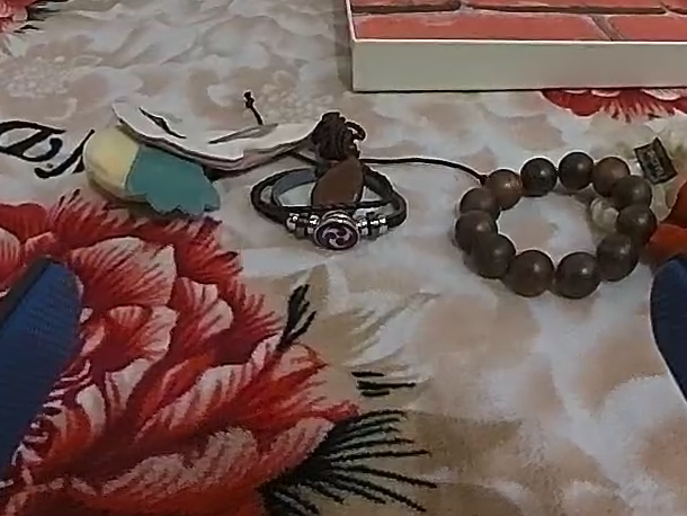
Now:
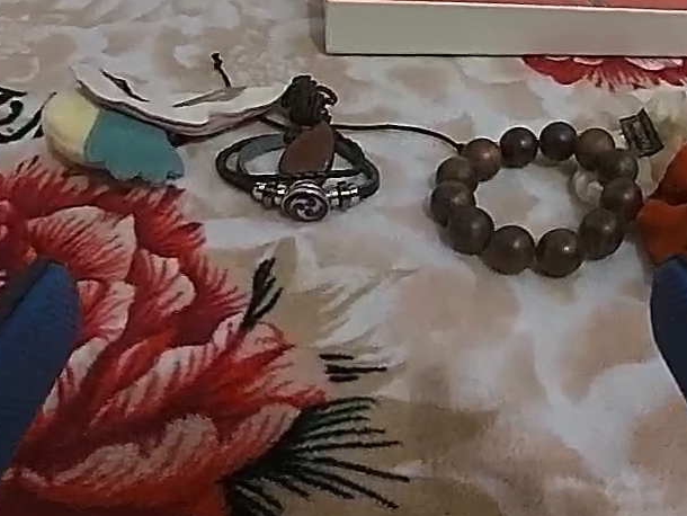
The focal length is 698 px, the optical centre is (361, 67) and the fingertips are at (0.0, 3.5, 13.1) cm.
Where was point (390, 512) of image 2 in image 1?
[418, 515]
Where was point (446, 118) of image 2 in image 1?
[468, 152]
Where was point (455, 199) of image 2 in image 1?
[478, 227]
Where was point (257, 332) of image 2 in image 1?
[292, 353]
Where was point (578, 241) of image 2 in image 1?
[595, 264]
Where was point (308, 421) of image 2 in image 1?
[341, 434]
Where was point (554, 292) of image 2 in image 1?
[572, 312]
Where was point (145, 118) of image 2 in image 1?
[183, 154]
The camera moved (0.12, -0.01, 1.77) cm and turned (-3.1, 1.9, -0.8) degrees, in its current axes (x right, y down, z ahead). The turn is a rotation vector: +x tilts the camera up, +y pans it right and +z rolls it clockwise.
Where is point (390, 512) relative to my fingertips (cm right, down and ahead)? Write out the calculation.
Match in image 1: (418, 515)
Lens distortion: too large to triangulate
Estimated depth ≈ 16.6 cm
Right of the camera ≈ 0.8 cm
Down from the camera ≈ 12.4 cm
From the fingertips = (right, down, depth) - fingertips = (0.8, 12.4, 16.6) - (0.0, 3.5, 13.1) = (0.8, 8.9, 3.5) cm
Would closing now pinch that exact spot? no
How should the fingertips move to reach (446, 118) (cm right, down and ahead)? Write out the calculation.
Match in image 1: (468, 152)
Lens distortion: small
With the camera's turn undone = (468, 152) rotated by (3.1, -1.9, 0.8) degrees = (443, 115)
Parallax in x = 443 - 446 = -3 px, too small to triangulate
Estimated depth ≈ 36.8 cm
Right of the camera = (x - centre x) × depth / focal length = (446 - 361) × 36.8 / 698 = 4.5 cm
Down from the camera = (y - centre y) × depth / focal length = (118 - 67) × 36.8 / 698 = 2.7 cm
From the fingertips = (right, down, depth) - fingertips = (4.5, 2.7, 36.8) - (0.0, 3.5, 13.1) = (4.5, -0.8, 23.7) cm
Would closing now pinch that exact spot? no
